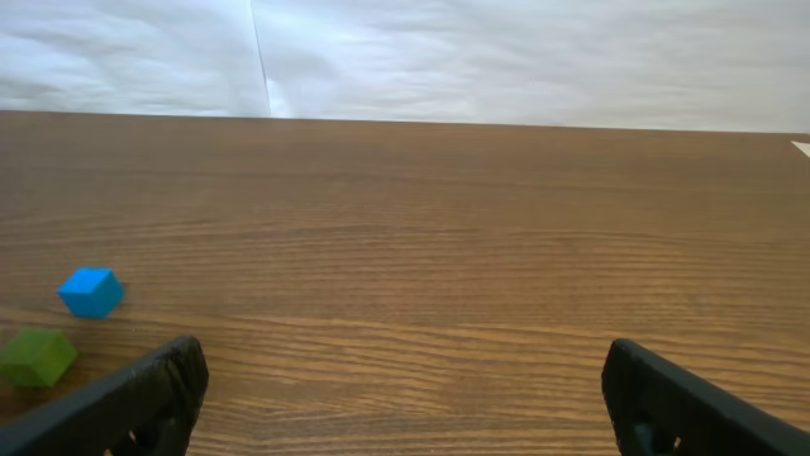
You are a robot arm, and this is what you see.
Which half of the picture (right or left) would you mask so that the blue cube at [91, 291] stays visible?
right
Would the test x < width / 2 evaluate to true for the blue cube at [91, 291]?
yes
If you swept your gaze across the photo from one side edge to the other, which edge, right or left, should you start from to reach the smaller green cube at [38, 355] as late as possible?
right
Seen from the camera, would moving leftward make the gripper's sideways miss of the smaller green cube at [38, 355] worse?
no
